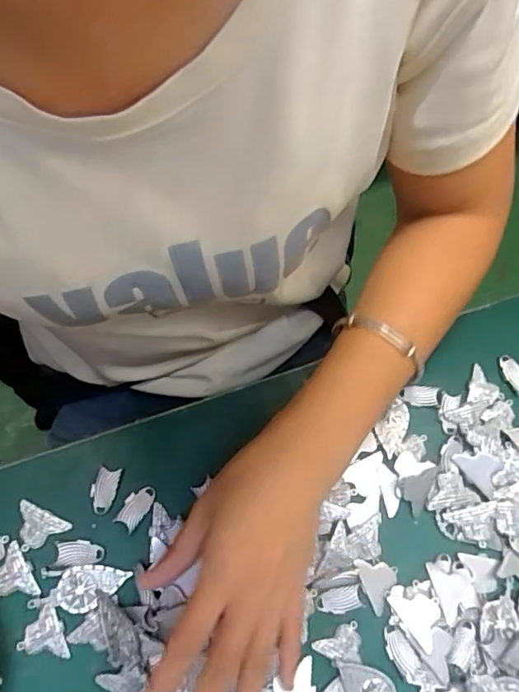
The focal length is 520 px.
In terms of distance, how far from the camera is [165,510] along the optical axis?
1.127ft

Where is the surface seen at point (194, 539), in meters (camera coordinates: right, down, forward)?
(-0.035, 0.106, 0.287)

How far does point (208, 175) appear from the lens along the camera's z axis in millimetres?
232

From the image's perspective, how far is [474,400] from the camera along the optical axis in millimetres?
387

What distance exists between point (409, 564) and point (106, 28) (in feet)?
1.115

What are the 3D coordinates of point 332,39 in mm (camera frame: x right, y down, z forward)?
(29, -123, 210)

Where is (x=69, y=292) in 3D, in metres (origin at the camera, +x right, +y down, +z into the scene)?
(-0.091, -0.026, 0.251)

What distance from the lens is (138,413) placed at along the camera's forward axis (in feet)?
1.518

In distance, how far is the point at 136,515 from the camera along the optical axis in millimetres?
340

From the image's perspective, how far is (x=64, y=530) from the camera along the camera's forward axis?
33.7 cm

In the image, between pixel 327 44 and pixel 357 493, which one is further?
pixel 357 493

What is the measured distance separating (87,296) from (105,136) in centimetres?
7.9

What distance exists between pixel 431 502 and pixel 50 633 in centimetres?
25.5

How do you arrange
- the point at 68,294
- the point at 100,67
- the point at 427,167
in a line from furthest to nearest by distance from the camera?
1. the point at 427,167
2. the point at 68,294
3. the point at 100,67

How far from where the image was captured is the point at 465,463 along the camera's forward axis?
0.364 meters

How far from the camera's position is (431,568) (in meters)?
0.345

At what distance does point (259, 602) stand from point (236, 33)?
25.9cm

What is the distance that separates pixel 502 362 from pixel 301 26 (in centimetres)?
29.2

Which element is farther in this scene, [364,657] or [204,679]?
[364,657]

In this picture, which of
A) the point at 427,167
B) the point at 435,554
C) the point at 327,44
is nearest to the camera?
the point at 327,44

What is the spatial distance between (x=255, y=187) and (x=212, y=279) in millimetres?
53

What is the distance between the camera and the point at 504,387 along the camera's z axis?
392mm

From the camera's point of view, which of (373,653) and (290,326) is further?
(290,326)
